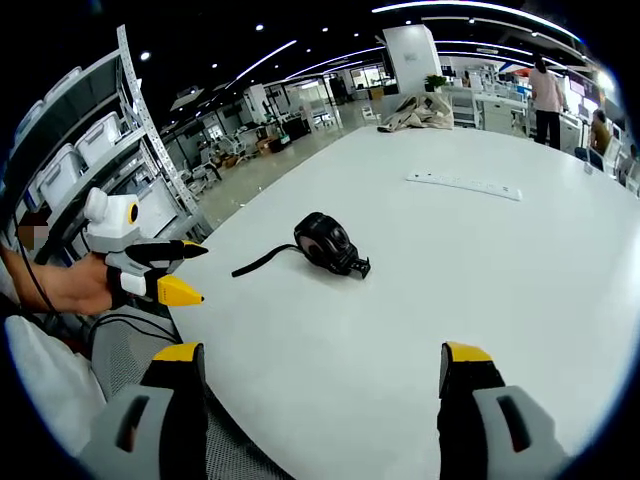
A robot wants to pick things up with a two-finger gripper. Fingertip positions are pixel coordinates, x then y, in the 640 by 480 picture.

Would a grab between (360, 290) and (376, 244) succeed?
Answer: No

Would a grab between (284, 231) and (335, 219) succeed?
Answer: No

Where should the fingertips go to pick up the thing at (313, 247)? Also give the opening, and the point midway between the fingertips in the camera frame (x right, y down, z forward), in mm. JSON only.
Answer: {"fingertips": [[301, 255], [350, 224]], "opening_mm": 88, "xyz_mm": [4, -12, 308]}

